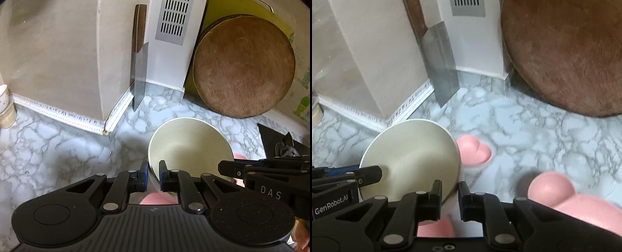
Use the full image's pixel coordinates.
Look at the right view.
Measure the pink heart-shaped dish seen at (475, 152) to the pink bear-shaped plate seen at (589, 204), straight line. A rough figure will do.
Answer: 23 cm
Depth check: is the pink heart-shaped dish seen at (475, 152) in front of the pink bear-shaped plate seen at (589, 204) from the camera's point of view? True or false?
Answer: false
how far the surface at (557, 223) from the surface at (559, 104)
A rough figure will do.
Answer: 41 cm
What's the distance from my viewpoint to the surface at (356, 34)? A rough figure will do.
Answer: 23 cm
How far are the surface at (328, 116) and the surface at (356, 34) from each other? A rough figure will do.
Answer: 44 cm
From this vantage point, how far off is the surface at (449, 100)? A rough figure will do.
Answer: 49 cm
